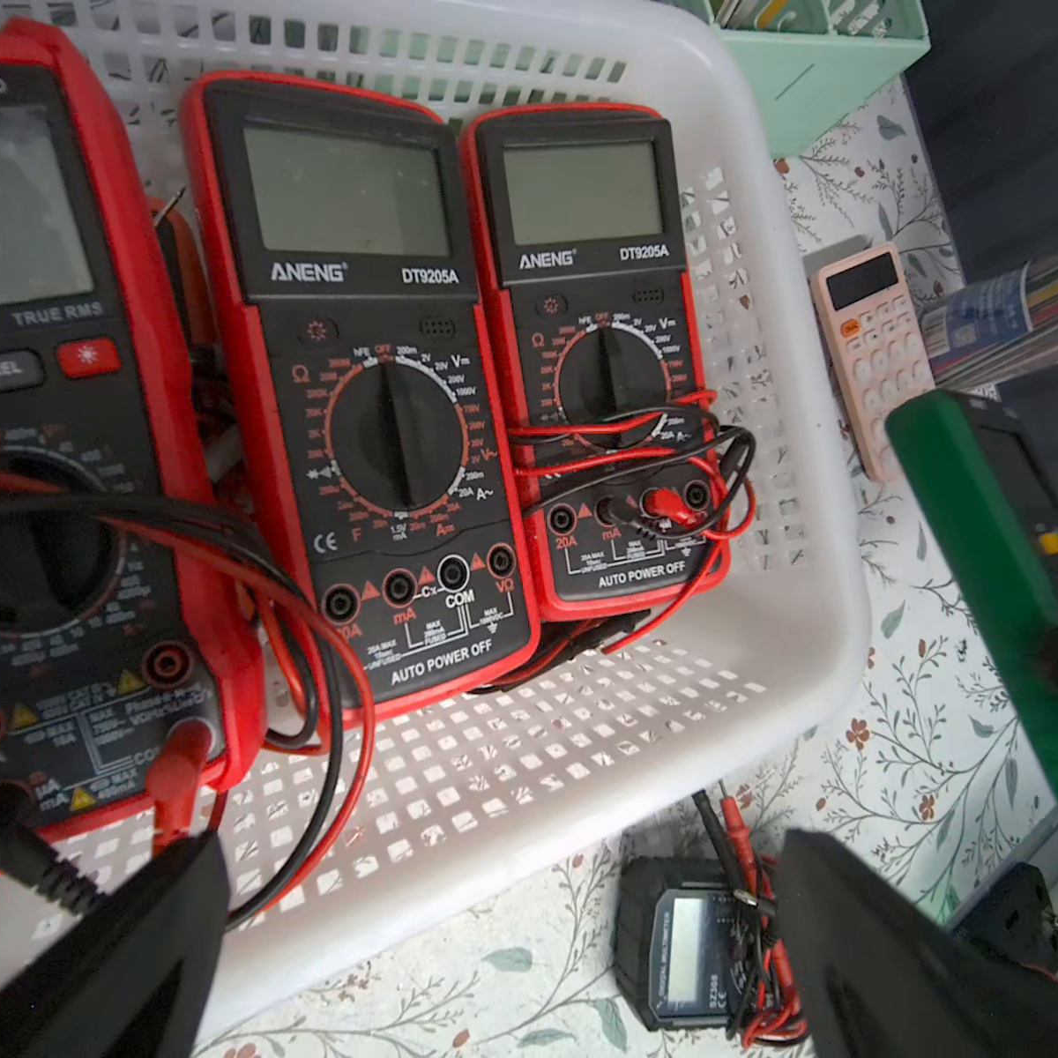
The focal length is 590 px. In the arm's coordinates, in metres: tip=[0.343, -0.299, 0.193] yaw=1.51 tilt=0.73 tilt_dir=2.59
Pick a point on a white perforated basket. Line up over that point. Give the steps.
White perforated basket: pixel (815, 549)
Going straight down, the gripper lands at: (379, 757)
Gap right in the picture ≈ 0.174 m
Gap up in the picture ≈ 0.065 m
Picture right, in the arm's axes = (cos(yaw), sin(yaw)) = (cos(1.51), sin(1.51)) = (0.061, 0.998)
Picture up, in the arm's axes = (-sin(yaw), cos(yaw)) = (-0.998, 0.061)
Move = gap right · picture right + gap up · picture up = 0.174 · (0.061, 0.998) + 0.065 · (-0.998, 0.061) = (-0.054, 0.178) m
Goal = tip + move = (0.343, -0.299) + (-0.054, 0.178) = (0.289, -0.121) m
Length of the move = √((-0.054)² + 0.178²) = 0.186 m
Lined up before moving (within 0.02 m)? 0.186 ≥ 0.02, so no
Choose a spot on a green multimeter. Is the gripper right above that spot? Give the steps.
Green multimeter: pixel (1003, 596)
Going straight down, the gripper lands at: (379, 757)
Gap right in the picture ≈ 0.211 m
Gap up in the picture ≈ 0.046 m
Picture right, in the arm's axes = (cos(yaw), sin(yaw)) = (cos(1.51), sin(1.51)) = (0.061, 0.998)
Picture up, in the arm's axes = (-sin(yaw), cos(yaw)) = (-0.998, 0.061)
Move = gap right · picture right + gap up · picture up = 0.211 · (0.061, 0.998) + 0.046 · (-0.998, 0.061) = (-0.033, 0.213) m
Goal = tip + move = (0.343, -0.299) + (-0.033, 0.213) = (0.310, -0.086) m
Length of the move = √((-0.033)² + 0.213²) = 0.216 m
Lined up (within 0.02 m)? 0.216 ≥ 0.02, so no
